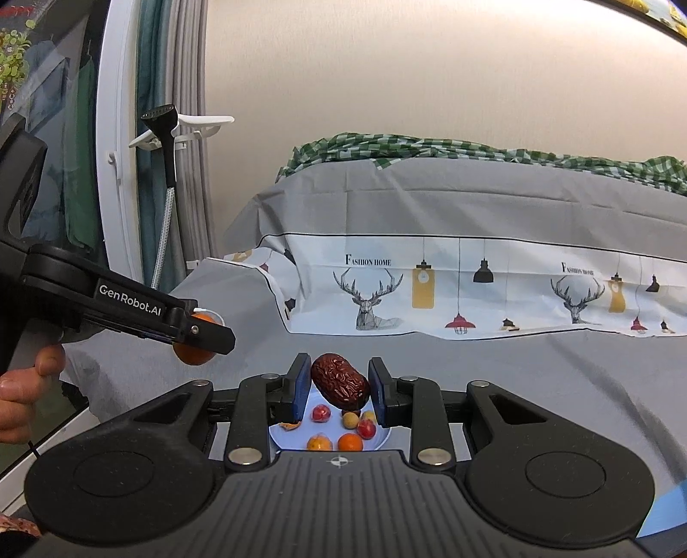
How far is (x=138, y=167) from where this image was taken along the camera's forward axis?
928 mm

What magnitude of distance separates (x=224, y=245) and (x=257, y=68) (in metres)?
0.687

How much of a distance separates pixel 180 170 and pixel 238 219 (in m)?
0.256

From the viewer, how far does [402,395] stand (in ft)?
0.317

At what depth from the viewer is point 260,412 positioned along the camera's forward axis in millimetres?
75

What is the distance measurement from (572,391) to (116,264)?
4.898 feet

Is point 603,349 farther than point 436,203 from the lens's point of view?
No

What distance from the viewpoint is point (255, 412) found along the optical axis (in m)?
0.075

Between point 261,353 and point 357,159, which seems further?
point 357,159

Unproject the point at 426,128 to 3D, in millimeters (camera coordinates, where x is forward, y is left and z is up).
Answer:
(910, -270, 506)

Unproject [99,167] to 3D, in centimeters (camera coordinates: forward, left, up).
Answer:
(91.8, 93.4, 46.4)

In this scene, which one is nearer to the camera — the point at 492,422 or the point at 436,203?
the point at 492,422

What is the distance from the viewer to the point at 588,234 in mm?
697

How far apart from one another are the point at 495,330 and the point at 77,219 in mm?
1713

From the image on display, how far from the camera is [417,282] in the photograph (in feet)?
2.809

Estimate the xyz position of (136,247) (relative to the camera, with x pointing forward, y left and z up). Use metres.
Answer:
(1.053, 0.786, 0.157)

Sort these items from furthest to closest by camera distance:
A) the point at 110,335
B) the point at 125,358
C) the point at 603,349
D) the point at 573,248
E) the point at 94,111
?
1. the point at 94,111
2. the point at 573,248
3. the point at 603,349
4. the point at 110,335
5. the point at 125,358

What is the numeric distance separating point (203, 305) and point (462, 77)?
100.1 cm

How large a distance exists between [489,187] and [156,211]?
1.038 meters

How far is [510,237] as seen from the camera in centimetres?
76.6

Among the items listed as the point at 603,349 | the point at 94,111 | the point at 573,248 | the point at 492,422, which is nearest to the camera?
the point at 492,422

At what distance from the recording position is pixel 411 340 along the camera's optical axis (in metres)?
0.742

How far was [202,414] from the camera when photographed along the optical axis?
0.248 feet
